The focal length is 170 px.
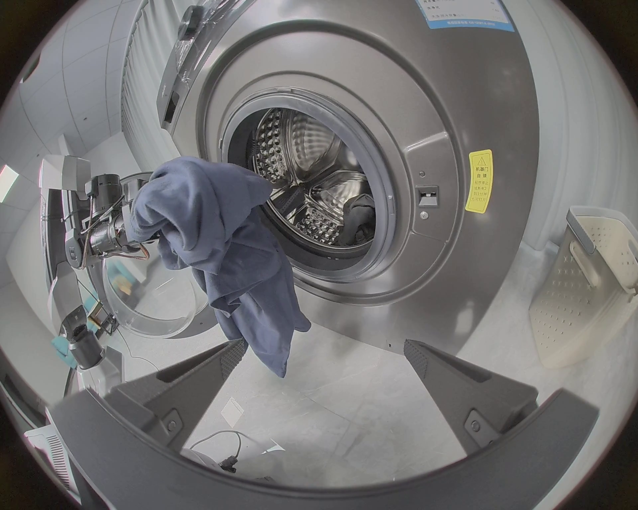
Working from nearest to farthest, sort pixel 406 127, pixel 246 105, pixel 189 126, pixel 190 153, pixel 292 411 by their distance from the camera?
pixel 406 127 → pixel 246 105 → pixel 189 126 → pixel 190 153 → pixel 292 411

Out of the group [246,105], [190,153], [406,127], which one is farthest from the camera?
[190,153]

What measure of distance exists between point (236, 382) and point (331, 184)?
0.80 m

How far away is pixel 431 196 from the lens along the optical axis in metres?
0.14

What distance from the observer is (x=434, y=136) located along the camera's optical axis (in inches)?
3.99

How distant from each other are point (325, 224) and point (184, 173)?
497 millimetres

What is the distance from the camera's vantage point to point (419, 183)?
0.447 feet

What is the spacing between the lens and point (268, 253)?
0.24 m

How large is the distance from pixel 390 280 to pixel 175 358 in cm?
117.4

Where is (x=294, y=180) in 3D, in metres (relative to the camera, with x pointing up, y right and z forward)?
(0.269, -0.091, 0.598)

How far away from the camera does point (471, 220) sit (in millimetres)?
122

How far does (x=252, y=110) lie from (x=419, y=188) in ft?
0.67

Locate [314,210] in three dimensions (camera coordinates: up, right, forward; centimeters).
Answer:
(15.8, -1.8, 61.7)

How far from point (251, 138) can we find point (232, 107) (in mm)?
90

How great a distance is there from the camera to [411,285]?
22.4 centimetres

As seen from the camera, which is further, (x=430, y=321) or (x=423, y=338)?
(x=423, y=338)

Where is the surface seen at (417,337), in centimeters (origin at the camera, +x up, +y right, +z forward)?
(-17.4, 20.4, 30.6)

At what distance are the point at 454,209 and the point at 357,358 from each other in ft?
1.65

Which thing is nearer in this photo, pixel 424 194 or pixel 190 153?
pixel 424 194

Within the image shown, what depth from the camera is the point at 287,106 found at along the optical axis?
0.14 meters

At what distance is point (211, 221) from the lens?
13.1 centimetres

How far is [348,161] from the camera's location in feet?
1.45

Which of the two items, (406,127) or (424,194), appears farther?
(424,194)
